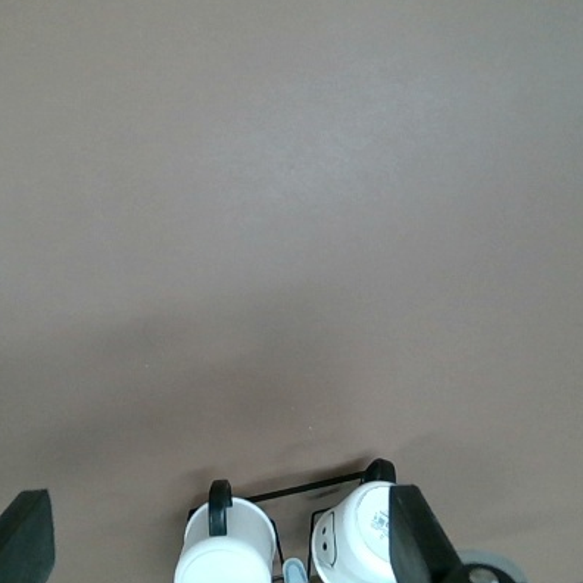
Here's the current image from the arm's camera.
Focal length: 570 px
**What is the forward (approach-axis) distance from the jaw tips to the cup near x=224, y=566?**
Approx. 292 millimetres.

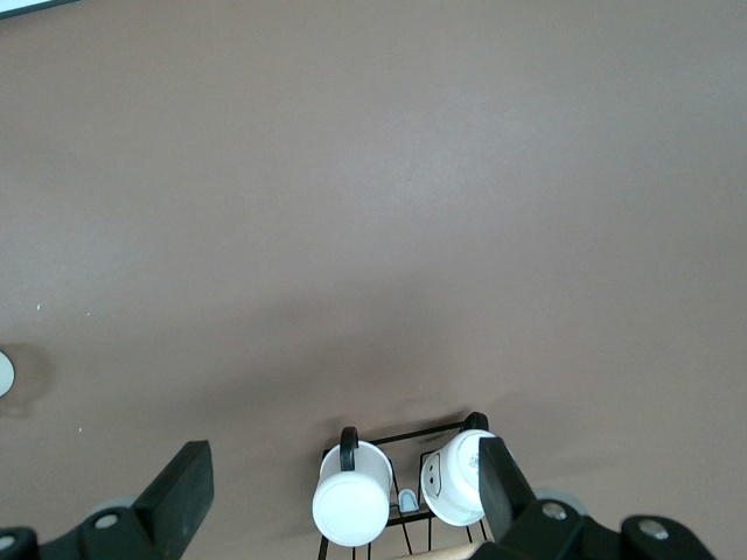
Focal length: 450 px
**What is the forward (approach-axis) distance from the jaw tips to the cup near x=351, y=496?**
Approx. 293 millimetres.

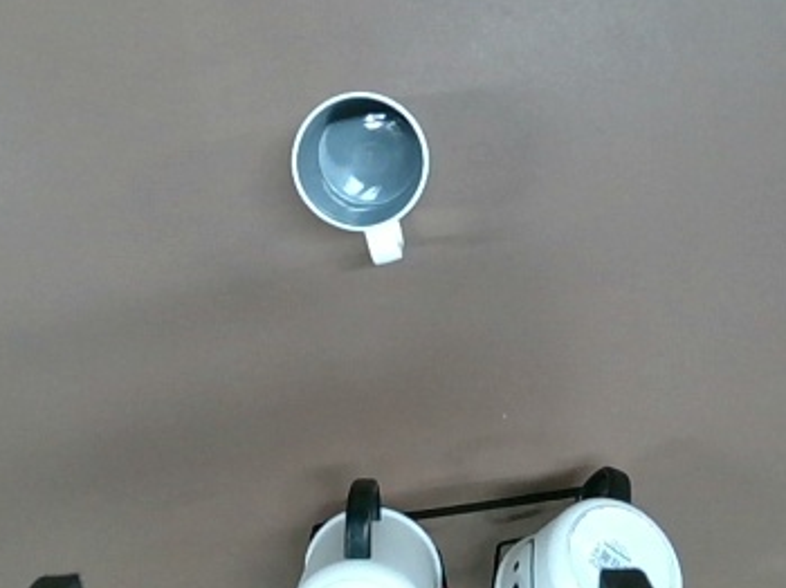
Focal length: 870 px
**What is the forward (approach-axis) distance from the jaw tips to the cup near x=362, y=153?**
Approx. 428 millimetres.

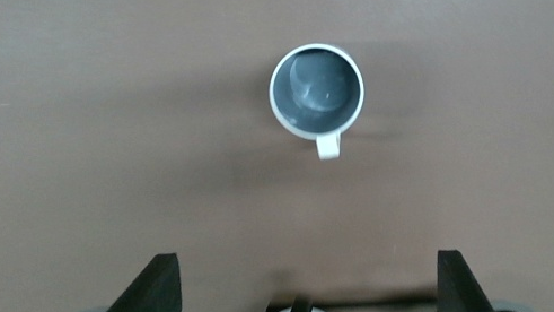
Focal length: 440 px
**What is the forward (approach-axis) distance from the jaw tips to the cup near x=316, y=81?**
Approx. 292 millimetres.

